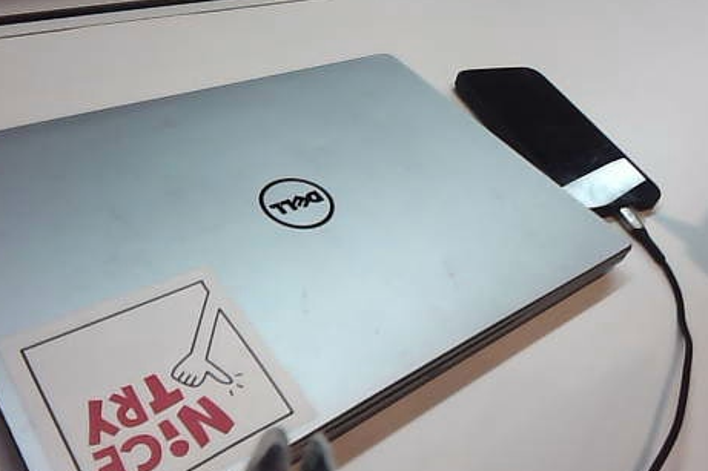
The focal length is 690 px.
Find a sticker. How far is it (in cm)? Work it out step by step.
Location: (152, 393)
Opposite edges: (43, 443), (266, 348)
Size in the image = sqrt((266 - 43)^2 + (443 - 348)^2) = 242 px
Real size ≈ 8.9 cm
Distance = focal length * real size / size in the image = 690 * 8.9 / 242 = 25.4 cm
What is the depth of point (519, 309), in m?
0.35
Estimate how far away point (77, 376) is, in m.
0.27
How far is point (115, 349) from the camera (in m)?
0.28
